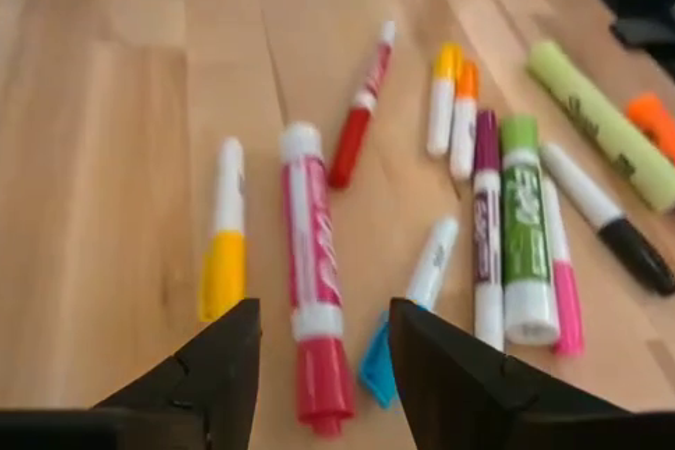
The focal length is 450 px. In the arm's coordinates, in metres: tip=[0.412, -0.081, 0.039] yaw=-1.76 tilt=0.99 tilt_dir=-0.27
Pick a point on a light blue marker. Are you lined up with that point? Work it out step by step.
Light blue marker: pixel (433, 265)
Where the gripper would land, going straight down: (309, 366)
Offset right in the picture ~ 0.050 m
Offset up in the picture ~ 0.044 m
Picture right, in the arm's axes = (cos(yaw), sin(yaw)) = (cos(-1.76), sin(-1.76)) = (-0.188, -0.982)
Picture up, in the arm's axes = (-sin(yaw), cos(yaw)) = (0.982, -0.188)
Move = offset right * picture right + offset up * picture up = 0.050 * (-0.188, -0.982) + 0.044 * (0.982, -0.188) = (0.034, -0.057) m
Goal = tip + move = (0.412, -0.081) + (0.034, -0.057) = (0.446, -0.138) m
Distance to move = sqrt(0.034**2 + (-0.057)**2) = 0.066 m
Lined up (within 0.02 m)? 0.066 >= 0.02, so no
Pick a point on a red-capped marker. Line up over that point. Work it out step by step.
Red-capped marker: pixel (311, 315)
Where the gripper would land, going straight down: (309, 366)
Offset right in the picture ~ 0.001 m
Offset up in the picture ~ 0.015 m
Picture right, in the arm's axes = (cos(yaw), sin(yaw)) = (cos(-1.76), sin(-1.76)) = (-0.188, -0.982)
Picture up, in the arm's axes = (-sin(yaw), cos(yaw)) = (0.982, -0.188)
Move = offset right * picture right + offset up * picture up = 0.001 * (-0.188, -0.982) + 0.015 * (0.982, -0.188) = (0.015, -0.004) m
Goal = tip + move = (0.412, -0.081) + (0.015, -0.004) = (0.427, -0.085) m
Distance to move = sqrt(0.015**2 + (-0.004)**2) = 0.016 m
Lined up before moving (within 0.02 m)? 0.016 < 0.02, so yes
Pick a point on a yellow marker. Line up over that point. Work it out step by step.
Yellow marker: pixel (223, 238)
Where the gripper would land, going straight down: (309, 366)
Offset right in the picture ~ -0.029 m
Offset up in the picture ~ 0.046 m
Picture right, in the arm's axes = (cos(yaw), sin(yaw)) = (cos(-1.76), sin(-1.76)) = (-0.188, -0.982)
Picture up, in the arm's axes = (-sin(yaw), cos(yaw)) = (0.982, -0.188)
Move = offset right * picture right + offset up * picture up = -0.029 * (-0.188, -0.982) + 0.046 * (0.982, -0.188) = (0.051, 0.020) m
Goal = tip + move = (0.412, -0.081) + (0.051, 0.020) = (0.463, -0.061) m
Distance to move = sqrt(0.051**2 + 0.020**2) = 0.055 m
Lined up before moving (within 0.02 m)? 0.055 >= 0.02, so no
